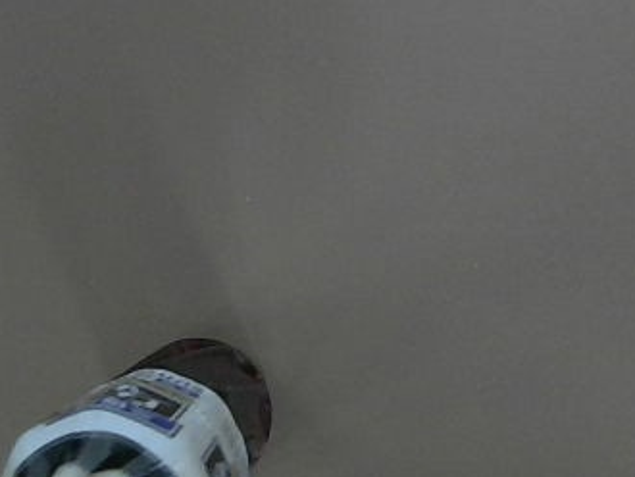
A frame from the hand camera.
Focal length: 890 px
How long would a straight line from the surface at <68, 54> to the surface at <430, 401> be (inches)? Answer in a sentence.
It's about 9.0 in.

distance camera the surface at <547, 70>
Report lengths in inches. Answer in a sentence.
It's about 15.9 in away.

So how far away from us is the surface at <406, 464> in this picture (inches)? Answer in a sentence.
That's 15.8 in.

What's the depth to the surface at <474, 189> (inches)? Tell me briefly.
15.9 in from the camera.

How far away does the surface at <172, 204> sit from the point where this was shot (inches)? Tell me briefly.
Depth: 16.0 in.

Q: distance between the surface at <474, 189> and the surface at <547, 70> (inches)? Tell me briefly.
Just about 2.4 in.

